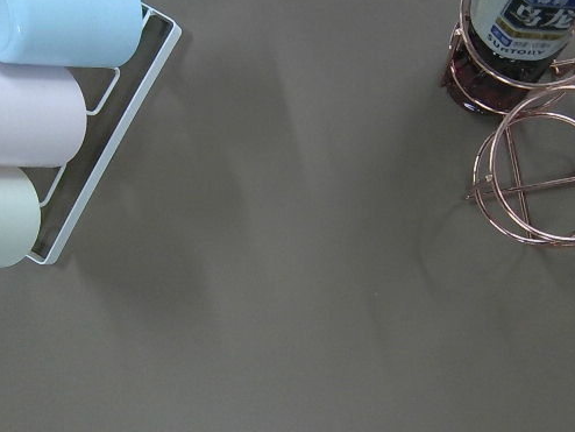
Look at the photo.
the surface at (196,302) z distance from camera:
44 cm.
depth at the surface at (312,270):
43 cm.
true distance the surface at (125,276) to the surface at (312,270):
16 cm.
